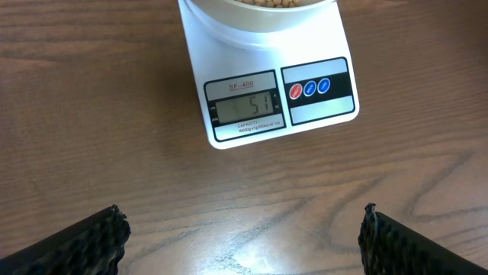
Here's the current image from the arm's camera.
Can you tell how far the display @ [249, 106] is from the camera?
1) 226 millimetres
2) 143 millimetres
1
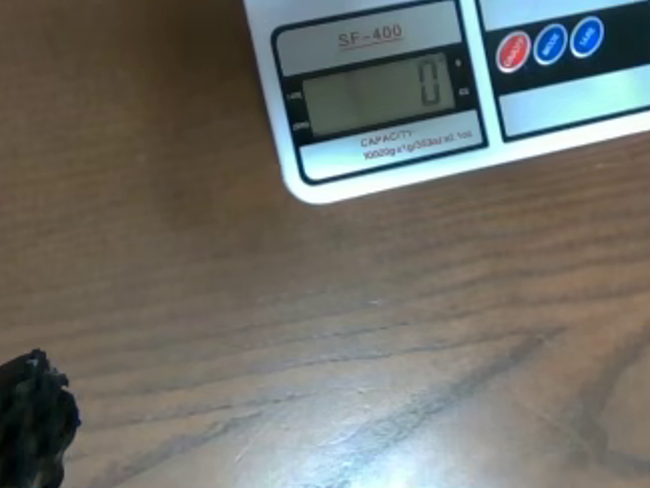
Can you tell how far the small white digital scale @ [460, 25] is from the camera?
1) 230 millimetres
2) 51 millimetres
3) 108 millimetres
1
